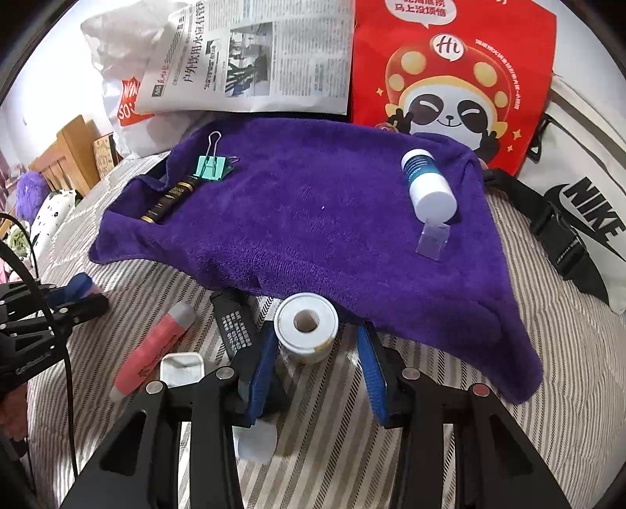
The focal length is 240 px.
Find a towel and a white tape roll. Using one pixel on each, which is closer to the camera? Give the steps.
Towel: at (313, 211), depth ≈ 19.3 cm
White tape roll: at (305, 320), depth ≈ 11.5 cm
Comparison: 11.5 < 19.3
Answer: white tape roll
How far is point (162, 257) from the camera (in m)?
0.159
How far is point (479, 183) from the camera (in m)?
0.176
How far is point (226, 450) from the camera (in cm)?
4.5
